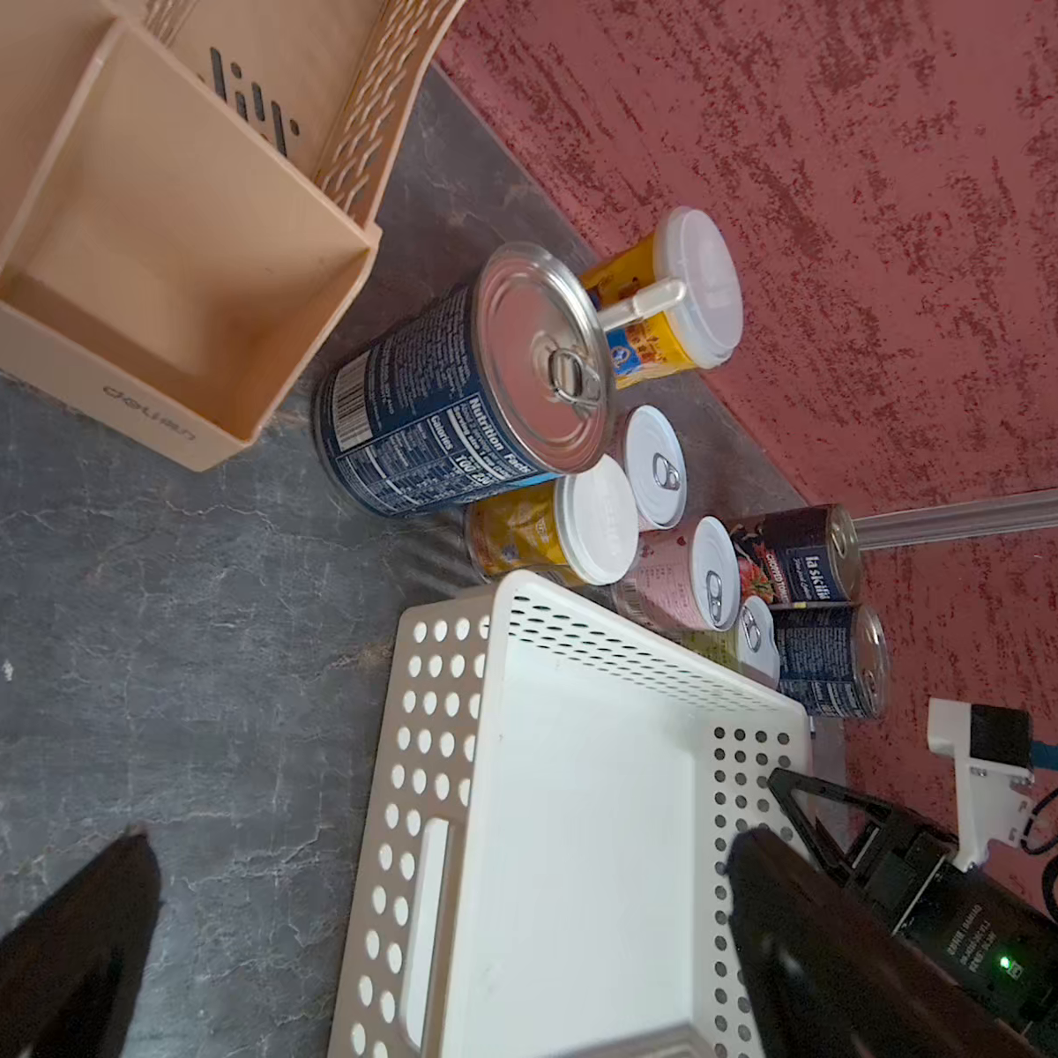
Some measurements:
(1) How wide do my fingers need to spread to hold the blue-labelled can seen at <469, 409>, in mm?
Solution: 76
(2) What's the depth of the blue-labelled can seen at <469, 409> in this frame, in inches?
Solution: 8.4
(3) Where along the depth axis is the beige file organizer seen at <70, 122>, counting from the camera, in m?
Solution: 0.153
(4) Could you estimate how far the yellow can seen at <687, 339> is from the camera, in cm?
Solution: 25.9
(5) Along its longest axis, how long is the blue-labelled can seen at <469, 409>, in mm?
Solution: 130
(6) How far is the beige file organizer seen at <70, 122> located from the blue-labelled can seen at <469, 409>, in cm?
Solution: 13.5
